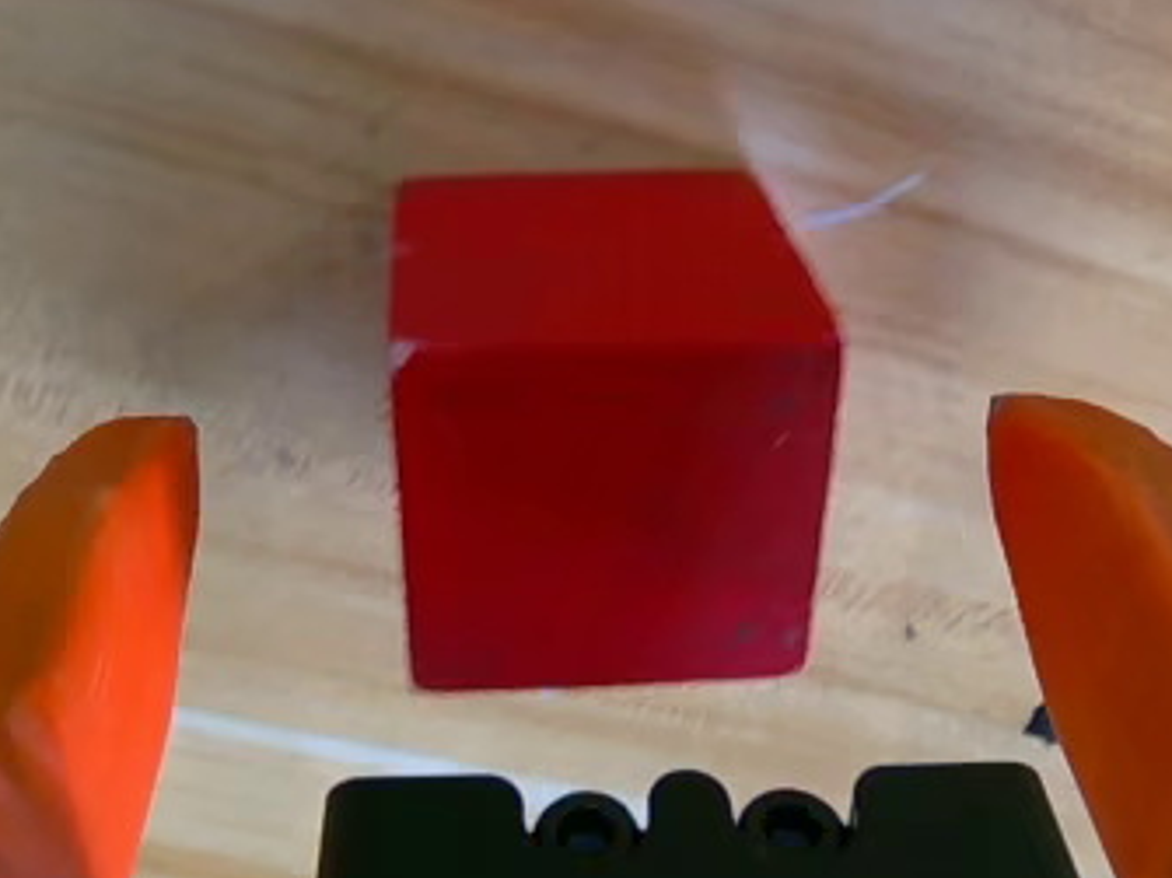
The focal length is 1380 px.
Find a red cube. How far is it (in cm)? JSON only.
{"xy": [610, 337], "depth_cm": 11.8}
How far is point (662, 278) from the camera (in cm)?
12.9
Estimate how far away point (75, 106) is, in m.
0.146
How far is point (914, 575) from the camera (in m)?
0.184
